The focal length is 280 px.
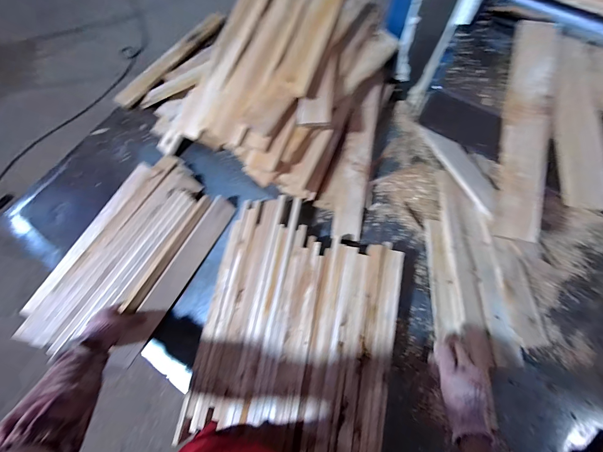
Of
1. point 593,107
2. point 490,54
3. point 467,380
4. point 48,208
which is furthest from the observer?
point 48,208

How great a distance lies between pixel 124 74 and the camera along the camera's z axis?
6.305ft

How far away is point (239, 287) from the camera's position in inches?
26.60

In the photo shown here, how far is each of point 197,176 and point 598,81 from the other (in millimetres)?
938

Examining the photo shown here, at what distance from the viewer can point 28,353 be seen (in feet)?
4.832

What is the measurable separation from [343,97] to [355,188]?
230mm

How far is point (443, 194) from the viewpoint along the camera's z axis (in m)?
0.755

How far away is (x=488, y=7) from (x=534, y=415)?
2.924 ft

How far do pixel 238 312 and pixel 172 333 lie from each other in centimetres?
20.6

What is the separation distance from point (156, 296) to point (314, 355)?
0.407 meters

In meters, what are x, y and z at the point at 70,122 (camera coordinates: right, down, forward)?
(-1.483, -0.666, 1.825)

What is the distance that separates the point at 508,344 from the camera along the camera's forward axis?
0.657m

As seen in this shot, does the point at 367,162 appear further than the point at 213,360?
Yes

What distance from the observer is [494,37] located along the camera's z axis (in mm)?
626

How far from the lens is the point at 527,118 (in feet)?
1.789

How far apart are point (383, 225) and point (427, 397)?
41.1 centimetres

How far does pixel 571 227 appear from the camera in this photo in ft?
2.475

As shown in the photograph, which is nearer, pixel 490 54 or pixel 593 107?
pixel 593 107

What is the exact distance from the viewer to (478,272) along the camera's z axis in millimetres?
695

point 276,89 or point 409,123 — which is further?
point 409,123

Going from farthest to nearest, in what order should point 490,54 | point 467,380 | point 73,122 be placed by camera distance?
point 73,122 → point 490,54 → point 467,380

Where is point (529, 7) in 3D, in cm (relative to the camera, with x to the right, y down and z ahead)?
(46.5, -44.4, 57.8)

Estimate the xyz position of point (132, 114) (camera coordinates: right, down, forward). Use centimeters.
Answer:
(-54.7, -36.3, 92.5)
